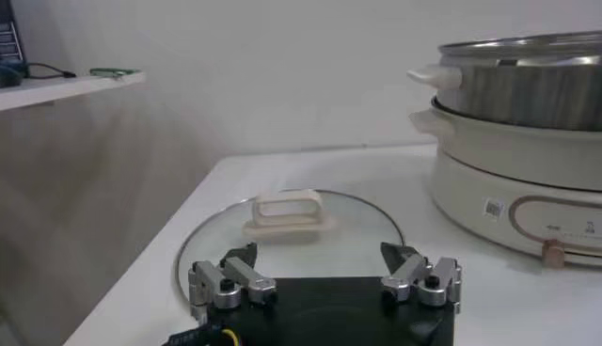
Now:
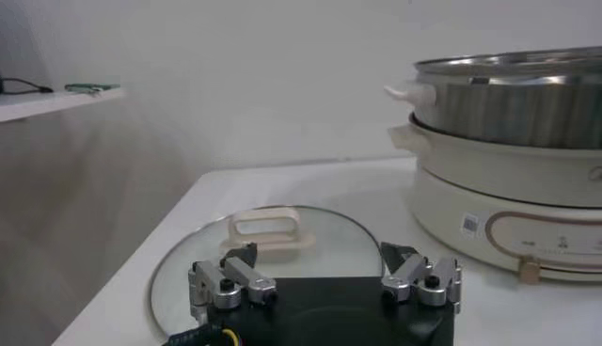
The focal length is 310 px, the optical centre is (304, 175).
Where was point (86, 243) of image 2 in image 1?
[107, 226]
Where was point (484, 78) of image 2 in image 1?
[512, 60]
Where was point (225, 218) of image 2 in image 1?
[248, 200]
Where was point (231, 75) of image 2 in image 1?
[249, 60]
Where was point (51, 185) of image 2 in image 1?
[74, 169]
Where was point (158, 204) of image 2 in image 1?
[177, 188]
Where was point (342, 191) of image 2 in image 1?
[360, 176]
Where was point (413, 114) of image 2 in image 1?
[435, 98]
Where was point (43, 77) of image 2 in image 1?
[66, 63]
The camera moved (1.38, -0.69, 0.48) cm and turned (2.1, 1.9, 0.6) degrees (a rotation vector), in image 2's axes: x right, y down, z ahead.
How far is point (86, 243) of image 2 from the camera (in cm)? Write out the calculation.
Same point in image 1: (107, 226)
Lens distortion: small
Corrected for the turn = (107, 226) rotated by (-2.1, -1.9, -0.6) degrees = (91, 241)
Disparity in x = 91 - 86 = 5 px, too small to triangulate
Depth ≈ 81.6 cm
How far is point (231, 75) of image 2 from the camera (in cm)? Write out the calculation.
Same point in image 1: (249, 60)
Lens distortion: small
Corrected for the turn = (249, 60) rotated by (-2.1, -1.9, -0.6) degrees = (238, 73)
Disparity in x = 238 - 231 = 7 px, too small to triangulate
Depth ≈ 66.0 cm
